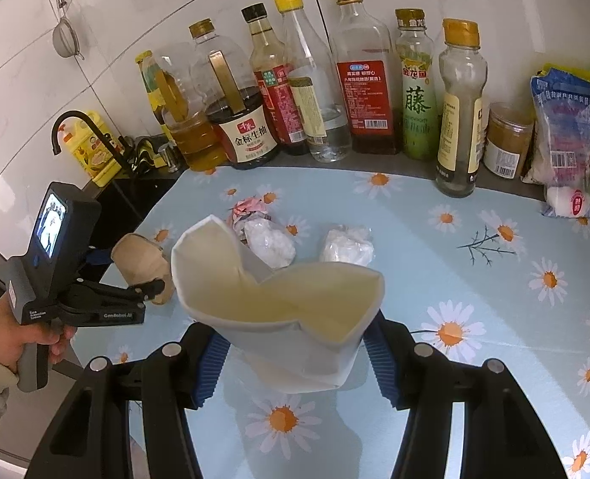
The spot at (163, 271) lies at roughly 10.5 inches from the camera.
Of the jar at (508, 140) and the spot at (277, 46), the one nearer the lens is the jar at (508, 140).
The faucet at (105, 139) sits 22.1 inches from the camera.
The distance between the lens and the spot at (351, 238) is 8.8 inches.
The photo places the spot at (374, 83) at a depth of 10.5 inches.
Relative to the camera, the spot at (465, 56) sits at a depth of 5.9 inches.
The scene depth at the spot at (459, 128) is 8.0 inches.
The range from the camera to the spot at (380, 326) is 3.5 inches.
